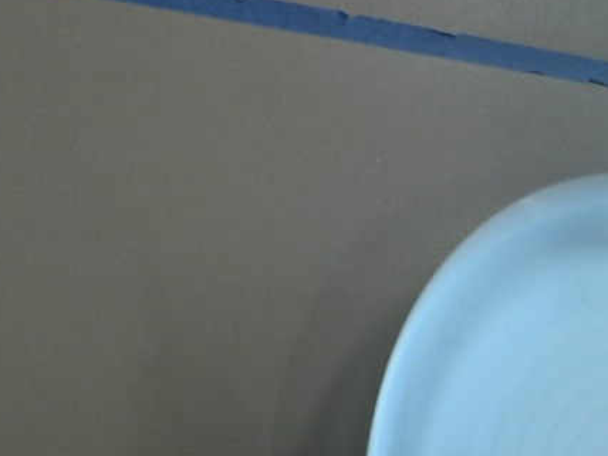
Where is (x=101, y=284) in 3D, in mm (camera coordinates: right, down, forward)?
(-50, 14, 166)

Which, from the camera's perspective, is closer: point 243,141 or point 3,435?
point 3,435

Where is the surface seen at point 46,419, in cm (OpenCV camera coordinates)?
(-6.0, 4.4, 15.6)

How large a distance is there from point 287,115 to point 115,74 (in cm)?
4.8

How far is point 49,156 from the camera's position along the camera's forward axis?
170 millimetres

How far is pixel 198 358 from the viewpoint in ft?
0.549

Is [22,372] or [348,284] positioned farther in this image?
[348,284]

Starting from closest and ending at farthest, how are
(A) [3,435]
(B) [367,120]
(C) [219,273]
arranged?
(A) [3,435] < (C) [219,273] < (B) [367,120]

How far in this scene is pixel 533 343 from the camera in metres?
0.185

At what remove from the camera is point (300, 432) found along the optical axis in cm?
16.9

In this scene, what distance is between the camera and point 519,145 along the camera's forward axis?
20.7 centimetres

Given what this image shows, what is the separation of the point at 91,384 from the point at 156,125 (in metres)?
0.069

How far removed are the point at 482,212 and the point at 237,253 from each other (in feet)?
0.248

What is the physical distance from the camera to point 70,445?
156mm

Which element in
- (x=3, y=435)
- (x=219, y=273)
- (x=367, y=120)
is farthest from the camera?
(x=367, y=120)

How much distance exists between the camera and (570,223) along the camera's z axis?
0.188 m

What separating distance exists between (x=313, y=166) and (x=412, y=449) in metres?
0.080

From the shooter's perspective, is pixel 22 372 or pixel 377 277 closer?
pixel 22 372

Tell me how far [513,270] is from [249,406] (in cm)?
8.1

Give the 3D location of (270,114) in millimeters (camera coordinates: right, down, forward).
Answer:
(-10, -32, 188)

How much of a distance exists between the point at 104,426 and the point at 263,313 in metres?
0.047

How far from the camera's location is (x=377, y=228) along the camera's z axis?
18.8cm

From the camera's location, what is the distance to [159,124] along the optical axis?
0.179 meters
